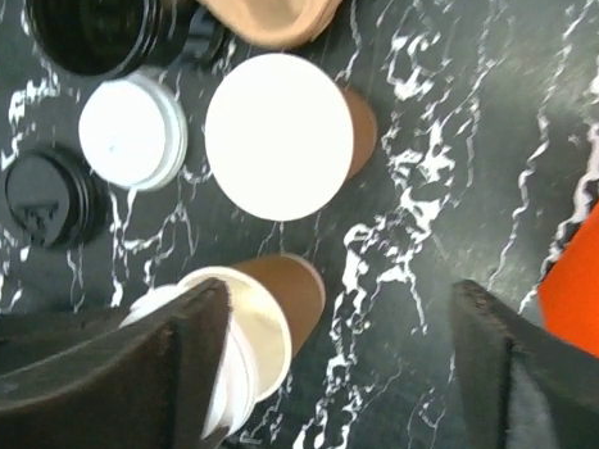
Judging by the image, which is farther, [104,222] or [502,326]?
[104,222]

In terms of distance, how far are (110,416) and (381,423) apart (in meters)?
0.37

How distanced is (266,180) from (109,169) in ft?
0.62

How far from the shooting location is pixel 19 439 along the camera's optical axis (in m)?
0.06

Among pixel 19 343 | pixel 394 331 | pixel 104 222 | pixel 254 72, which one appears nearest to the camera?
pixel 19 343

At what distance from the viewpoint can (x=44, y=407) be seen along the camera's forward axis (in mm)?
69

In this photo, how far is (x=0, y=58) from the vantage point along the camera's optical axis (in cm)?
50.1

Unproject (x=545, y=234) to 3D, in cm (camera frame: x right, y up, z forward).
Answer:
(15.9, -0.6, 34.3)

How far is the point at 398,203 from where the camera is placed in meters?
0.38

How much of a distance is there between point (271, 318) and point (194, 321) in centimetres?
20.2

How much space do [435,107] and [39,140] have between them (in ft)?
1.12

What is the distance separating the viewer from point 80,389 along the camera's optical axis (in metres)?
0.08

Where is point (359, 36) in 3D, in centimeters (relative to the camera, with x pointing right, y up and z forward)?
(4.1, 12.6, 36.9)

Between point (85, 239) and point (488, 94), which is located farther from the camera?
point (85, 239)

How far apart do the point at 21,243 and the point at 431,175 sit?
382 mm

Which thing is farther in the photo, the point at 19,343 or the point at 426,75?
the point at 426,75

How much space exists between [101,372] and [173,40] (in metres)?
0.29

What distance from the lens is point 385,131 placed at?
1.227ft

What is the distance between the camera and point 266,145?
1.018ft

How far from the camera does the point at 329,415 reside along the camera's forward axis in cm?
43.6

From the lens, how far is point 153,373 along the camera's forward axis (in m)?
0.10

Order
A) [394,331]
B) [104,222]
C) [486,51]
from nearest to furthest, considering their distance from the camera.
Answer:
1. [486,51]
2. [394,331]
3. [104,222]

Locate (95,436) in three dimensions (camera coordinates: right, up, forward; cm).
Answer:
(-2.8, -2.9, 8.0)
